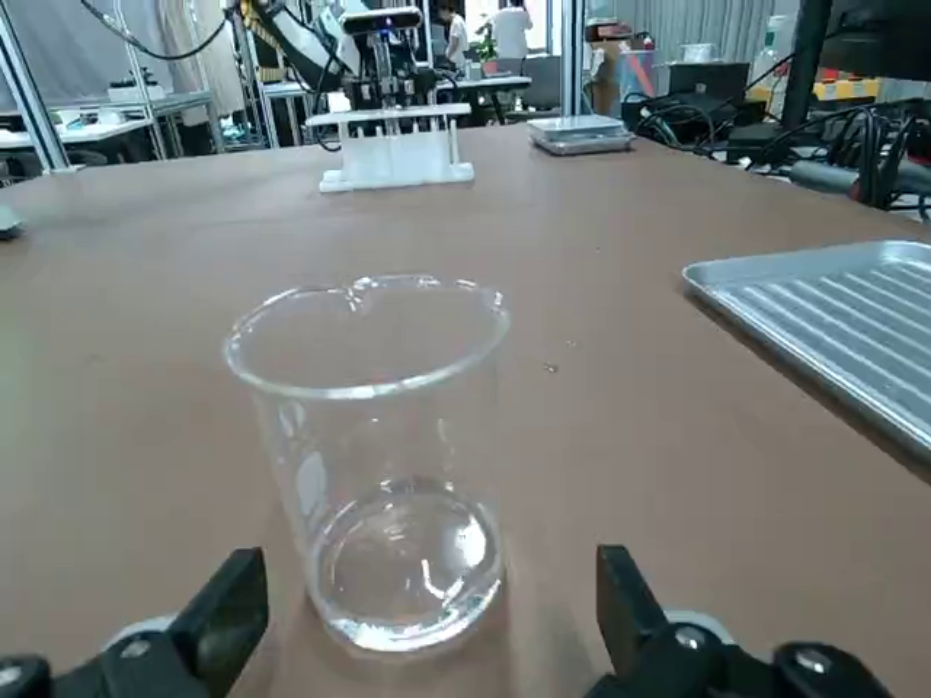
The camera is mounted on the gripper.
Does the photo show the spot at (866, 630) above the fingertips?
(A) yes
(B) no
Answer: B
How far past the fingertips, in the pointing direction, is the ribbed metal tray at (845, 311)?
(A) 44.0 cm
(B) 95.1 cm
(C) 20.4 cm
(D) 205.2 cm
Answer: C
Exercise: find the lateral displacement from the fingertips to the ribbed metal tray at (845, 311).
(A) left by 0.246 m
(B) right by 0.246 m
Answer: B
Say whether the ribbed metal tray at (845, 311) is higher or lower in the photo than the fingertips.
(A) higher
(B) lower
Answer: A
